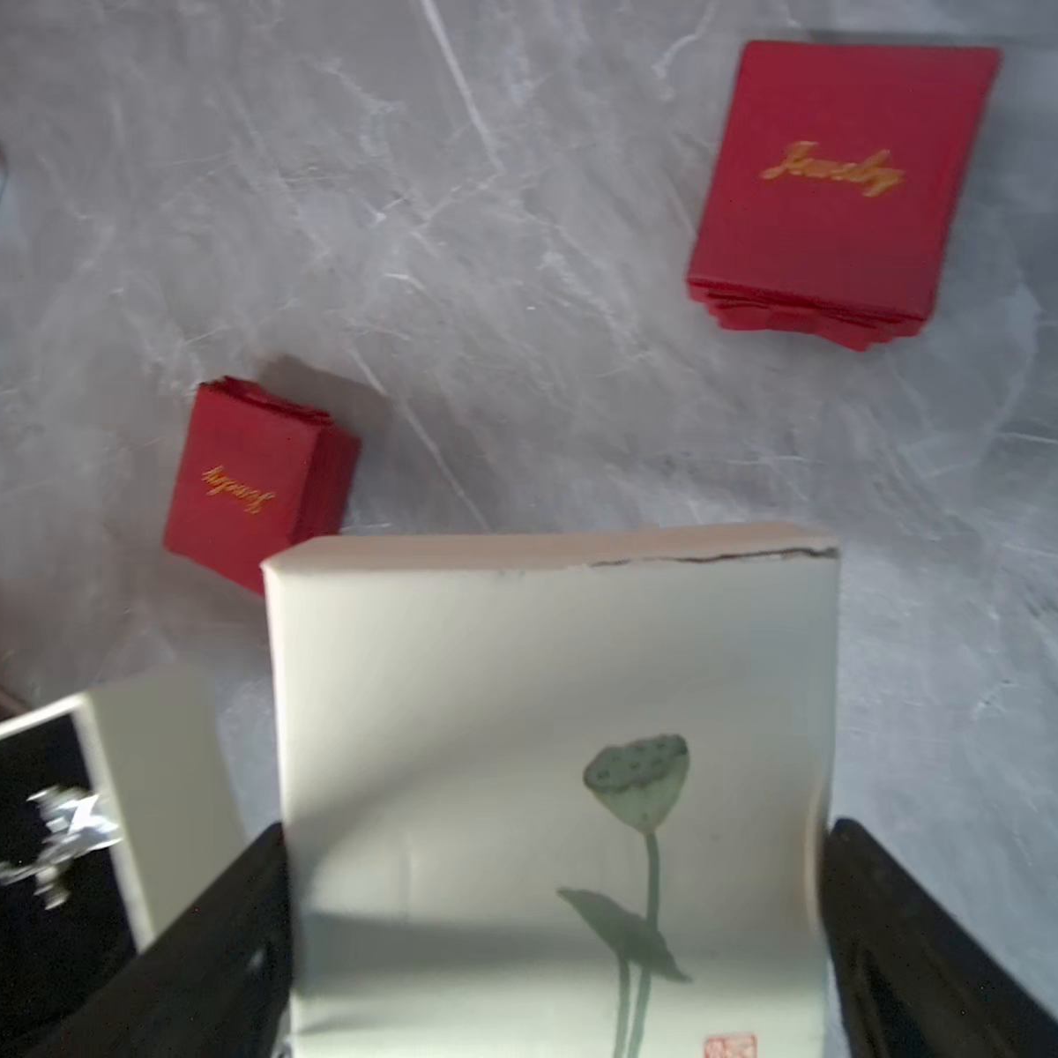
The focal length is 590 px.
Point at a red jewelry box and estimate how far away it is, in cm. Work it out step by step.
Position in the image: (267, 453)
Opposite edges: (238, 583), (283, 399)
Size in pixels = √((283 - 238)² + (583 - 399)²) = 189 px
True size ≈ 8.9 cm
Depth = focal length × true size / size in pixels = 590 × 8.9 / 189 = 27.8 cm
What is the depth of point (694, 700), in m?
0.09
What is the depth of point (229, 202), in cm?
34.5
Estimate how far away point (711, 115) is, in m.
0.26
